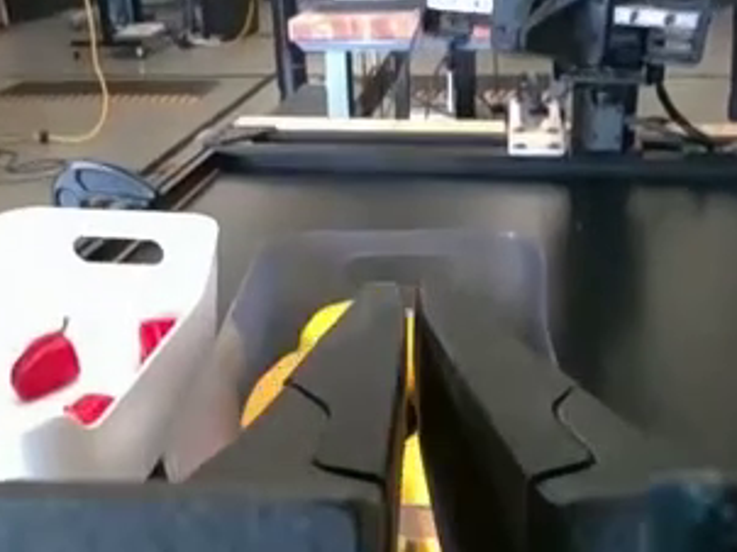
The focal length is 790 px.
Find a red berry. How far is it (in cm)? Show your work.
Location: (47, 367)
Edge pixels: (11, 378), (73, 351)
Size in the image = sqrt((73 - 11)^2 + (378 - 351)^2) = 68 px
Actual size ≈ 3.3 cm
Depth = focal length * actual size / size in the image = 790 * 3.3 / 68 = 38.3 cm
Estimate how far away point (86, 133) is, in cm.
388.4
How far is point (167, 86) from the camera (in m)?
4.569
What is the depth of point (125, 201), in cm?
64.1
